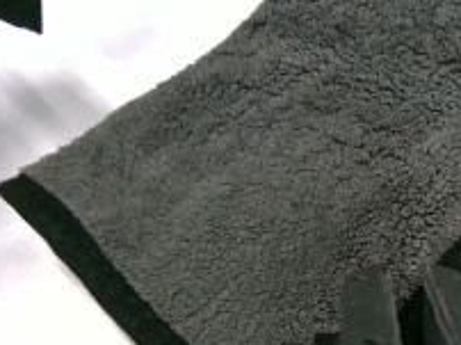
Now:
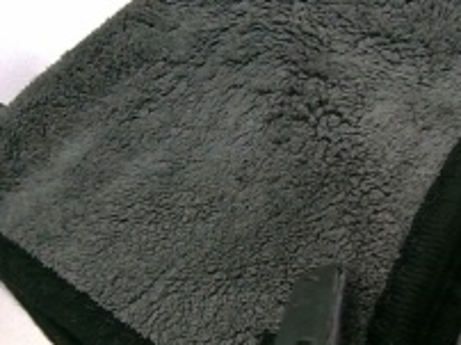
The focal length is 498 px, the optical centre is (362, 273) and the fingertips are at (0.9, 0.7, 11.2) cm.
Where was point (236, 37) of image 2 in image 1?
[311, 66]
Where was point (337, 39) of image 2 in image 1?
[410, 68]
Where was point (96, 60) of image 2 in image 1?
[179, 85]
